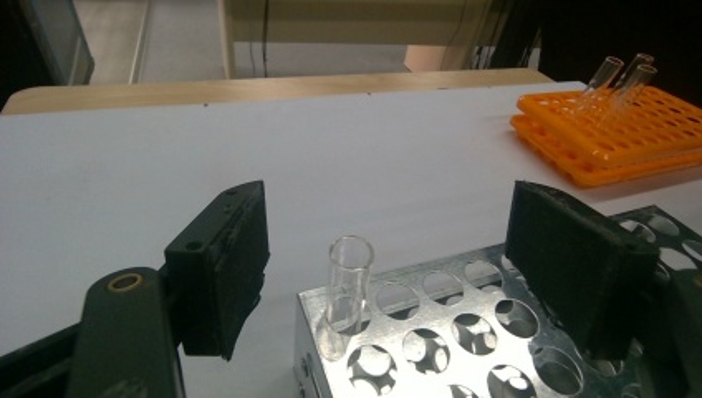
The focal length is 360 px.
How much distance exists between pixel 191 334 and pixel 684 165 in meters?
0.528

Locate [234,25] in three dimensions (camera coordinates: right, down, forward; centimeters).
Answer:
(-45.6, -68.4, 141.7)

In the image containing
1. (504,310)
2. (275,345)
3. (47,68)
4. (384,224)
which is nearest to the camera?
(504,310)

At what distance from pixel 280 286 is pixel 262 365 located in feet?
0.170

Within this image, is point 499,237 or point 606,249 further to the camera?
point 499,237

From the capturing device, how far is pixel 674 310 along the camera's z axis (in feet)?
0.200

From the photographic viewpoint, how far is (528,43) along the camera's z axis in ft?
4.741

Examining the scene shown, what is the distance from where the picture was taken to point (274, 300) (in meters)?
0.227

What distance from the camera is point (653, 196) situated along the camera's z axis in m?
0.375

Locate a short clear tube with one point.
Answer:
(348, 287)

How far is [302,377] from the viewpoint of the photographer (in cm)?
17.5

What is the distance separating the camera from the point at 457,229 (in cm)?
29.8

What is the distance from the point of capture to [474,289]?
16.3cm

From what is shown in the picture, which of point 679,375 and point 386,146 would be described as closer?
point 679,375

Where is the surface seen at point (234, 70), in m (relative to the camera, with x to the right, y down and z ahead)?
(-0.505, -0.560, 1.572)

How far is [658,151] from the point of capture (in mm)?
357

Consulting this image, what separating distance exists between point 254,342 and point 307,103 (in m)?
0.293

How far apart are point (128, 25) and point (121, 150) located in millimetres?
2667
